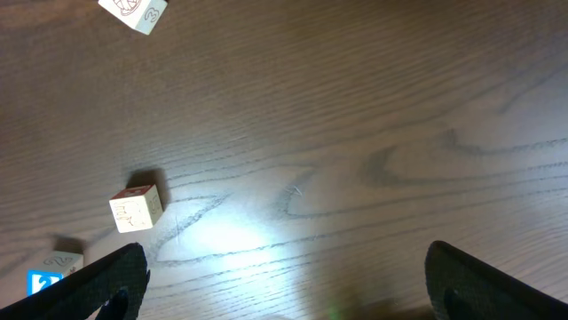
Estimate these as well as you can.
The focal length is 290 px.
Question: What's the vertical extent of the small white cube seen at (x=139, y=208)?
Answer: 3.1 cm.

